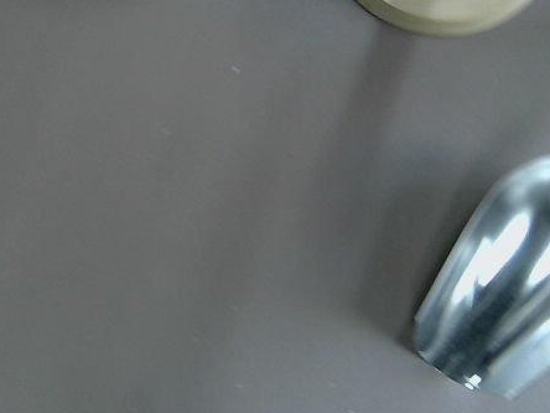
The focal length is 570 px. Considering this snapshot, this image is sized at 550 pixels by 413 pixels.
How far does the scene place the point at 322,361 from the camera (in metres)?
0.341

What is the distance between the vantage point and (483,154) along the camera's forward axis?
36.0cm

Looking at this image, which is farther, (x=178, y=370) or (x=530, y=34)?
(x=530, y=34)

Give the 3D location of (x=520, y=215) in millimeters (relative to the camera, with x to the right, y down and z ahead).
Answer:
(137, 5, 327)

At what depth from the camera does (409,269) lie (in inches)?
13.78

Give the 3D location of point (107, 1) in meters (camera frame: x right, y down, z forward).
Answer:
(-0.105, -0.128, 0.349)

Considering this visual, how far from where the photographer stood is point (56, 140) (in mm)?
339

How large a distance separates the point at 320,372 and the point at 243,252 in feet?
0.272

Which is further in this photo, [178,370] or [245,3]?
[245,3]

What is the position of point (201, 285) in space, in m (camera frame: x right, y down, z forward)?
(-0.044, 0.047, 0.338)

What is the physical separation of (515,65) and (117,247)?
0.272m

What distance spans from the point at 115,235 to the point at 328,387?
15.4cm

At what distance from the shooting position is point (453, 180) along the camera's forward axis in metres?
0.357

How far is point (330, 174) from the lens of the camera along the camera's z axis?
1.150ft

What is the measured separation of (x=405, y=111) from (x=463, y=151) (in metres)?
0.044

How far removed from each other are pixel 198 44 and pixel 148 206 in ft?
0.346

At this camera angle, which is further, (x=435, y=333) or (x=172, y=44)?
(x=172, y=44)

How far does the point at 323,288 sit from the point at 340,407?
0.069 metres

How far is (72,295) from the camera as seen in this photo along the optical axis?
13.06 inches

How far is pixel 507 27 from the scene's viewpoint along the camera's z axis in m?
0.369

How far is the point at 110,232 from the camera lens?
0.337 meters
